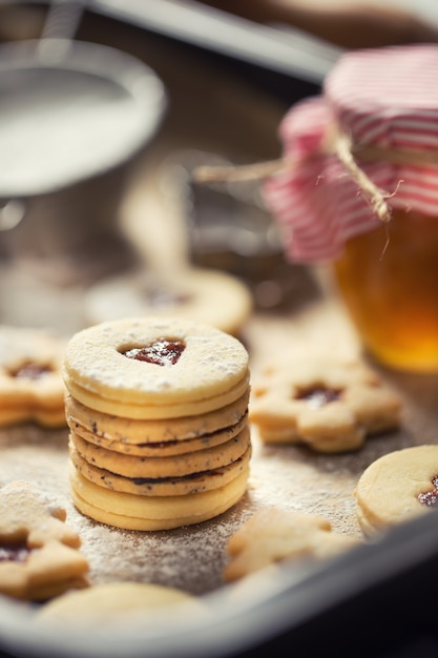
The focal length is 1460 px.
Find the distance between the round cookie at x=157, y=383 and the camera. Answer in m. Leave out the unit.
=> 0.390
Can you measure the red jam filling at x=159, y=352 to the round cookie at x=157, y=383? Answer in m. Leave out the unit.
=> 0.026
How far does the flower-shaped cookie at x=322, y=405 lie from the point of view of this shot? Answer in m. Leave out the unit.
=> 0.464
